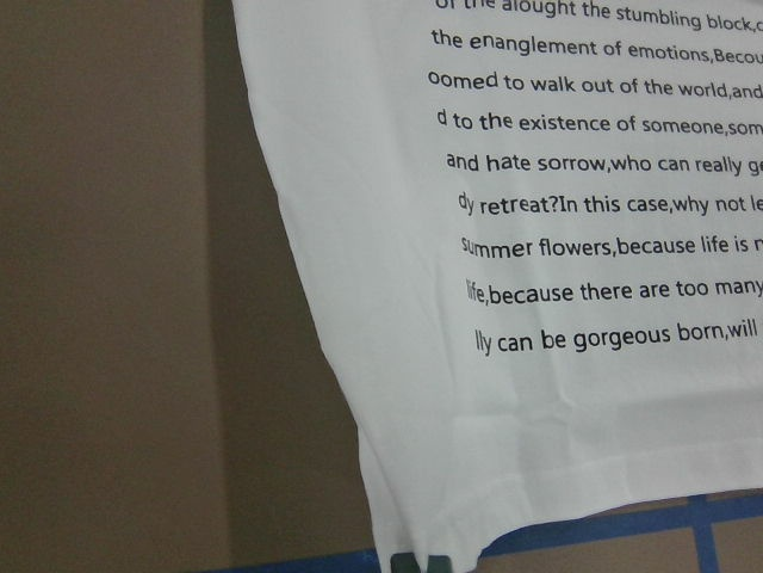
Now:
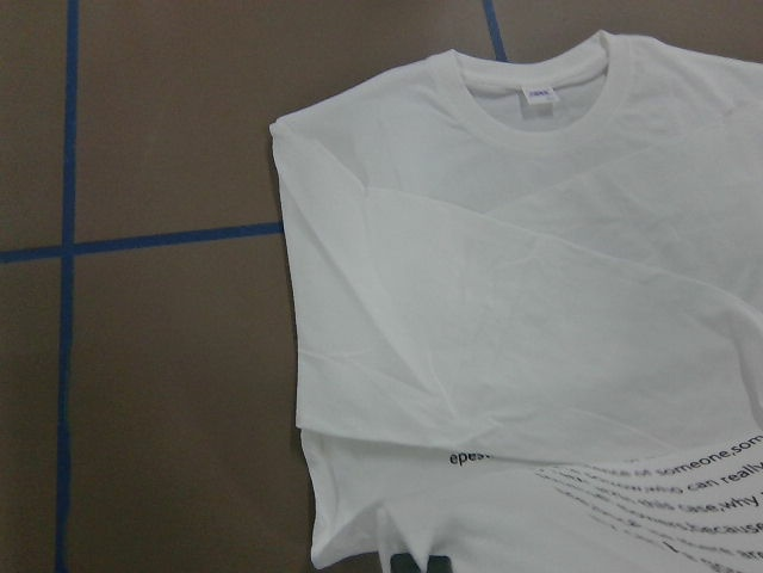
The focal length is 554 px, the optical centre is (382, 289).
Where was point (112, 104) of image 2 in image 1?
out of view
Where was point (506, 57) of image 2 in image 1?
out of view
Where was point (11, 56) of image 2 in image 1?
out of view
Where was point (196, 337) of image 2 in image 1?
out of view
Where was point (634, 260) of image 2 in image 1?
out of view
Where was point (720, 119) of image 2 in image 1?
out of view
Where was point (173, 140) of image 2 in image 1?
out of view
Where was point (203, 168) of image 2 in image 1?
out of view
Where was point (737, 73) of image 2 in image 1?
out of view
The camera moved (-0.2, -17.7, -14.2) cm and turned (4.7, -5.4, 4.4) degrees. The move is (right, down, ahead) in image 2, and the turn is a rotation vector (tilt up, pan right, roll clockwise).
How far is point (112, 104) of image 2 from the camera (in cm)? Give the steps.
Match in image 1: out of view, so can't triangulate
Depth ~ 49.5 cm
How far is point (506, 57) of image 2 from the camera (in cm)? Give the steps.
Match in image 1: out of view, so can't triangulate
Depth ~ 53.2 cm
